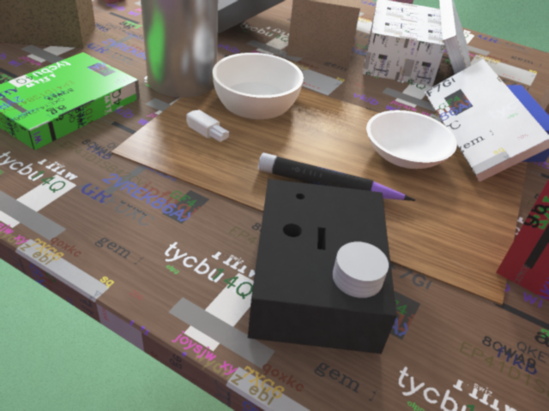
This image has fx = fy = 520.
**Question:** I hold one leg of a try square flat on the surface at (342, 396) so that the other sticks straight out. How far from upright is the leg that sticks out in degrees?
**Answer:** 0°

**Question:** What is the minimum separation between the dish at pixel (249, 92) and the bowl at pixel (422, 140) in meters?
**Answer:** 0.080m

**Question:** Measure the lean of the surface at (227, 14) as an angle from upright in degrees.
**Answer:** 0°

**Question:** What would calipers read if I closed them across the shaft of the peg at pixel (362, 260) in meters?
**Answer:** 0.033m

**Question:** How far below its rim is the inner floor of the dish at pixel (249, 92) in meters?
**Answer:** 0.030m

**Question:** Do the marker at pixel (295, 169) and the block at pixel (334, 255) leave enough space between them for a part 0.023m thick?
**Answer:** Yes

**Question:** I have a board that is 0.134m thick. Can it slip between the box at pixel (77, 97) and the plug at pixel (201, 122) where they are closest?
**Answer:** No

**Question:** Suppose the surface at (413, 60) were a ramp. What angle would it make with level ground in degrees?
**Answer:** 90°

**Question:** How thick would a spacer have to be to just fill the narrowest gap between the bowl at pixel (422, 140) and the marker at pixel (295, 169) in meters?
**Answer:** 0.033m

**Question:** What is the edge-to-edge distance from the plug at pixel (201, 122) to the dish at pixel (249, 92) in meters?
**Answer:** 0.028m

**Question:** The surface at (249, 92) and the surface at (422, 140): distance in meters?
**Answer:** 0.193m

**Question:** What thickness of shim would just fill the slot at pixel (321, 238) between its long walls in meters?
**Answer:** 0.006m

